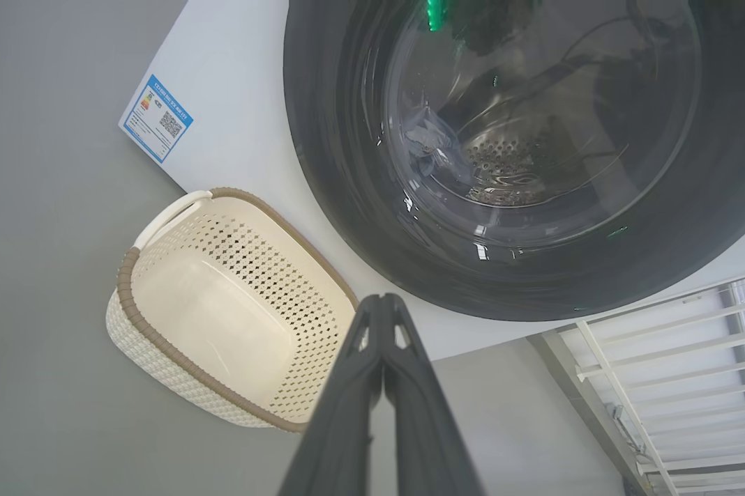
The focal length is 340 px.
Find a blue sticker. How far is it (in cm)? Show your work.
Pixel: (157, 120)
Opposite edges: (137, 101), (179, 139)
Size in pixels = √((179 - 137)² + (139 - 101)²) = 57 px
Actual size ≈ 6.9 cm
Depth = focal length × actual size / size in pixels = 340 × 6.9 / 57 = 41.2 cm
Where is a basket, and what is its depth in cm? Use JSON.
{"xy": [232, 305], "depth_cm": 51.1}
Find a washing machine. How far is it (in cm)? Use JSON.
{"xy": [545, 161], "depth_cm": 37.9}
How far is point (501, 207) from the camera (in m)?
0.418
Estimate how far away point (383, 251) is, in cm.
41.9
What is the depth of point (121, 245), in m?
0.424
